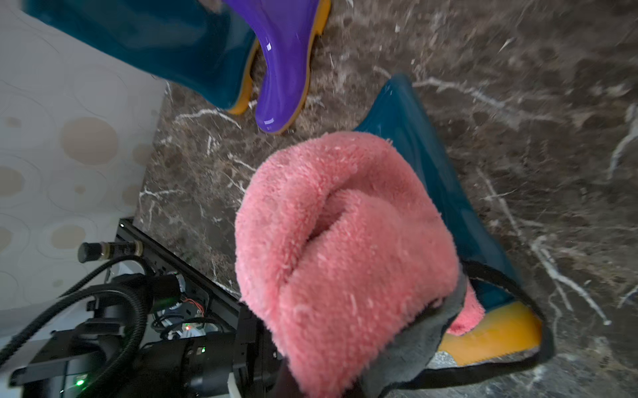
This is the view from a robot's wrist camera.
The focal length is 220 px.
<question>is pixel (80, 92) more distant from the lens than pixel (126, 134)
Yes or no?</question>
<answer>No</answer>
<question>What's the range from the camera to pixel (571, 340)?</question>
<answer>About 8.5 inches</answer>
<question>Need to know the nearer one: pixel (173, 266) or pixel (333, 263).</question>
<answer>Pixel (333, 263)</answer>
<question>I'd like the distance from the camera to pixel (517, 210).</question>
<answer>About 9.6 inches</answer>
<question>what is distance between pixel (517, 210) and pixel (80, 92)</question>
<answer>About 32.5 inches</answer>
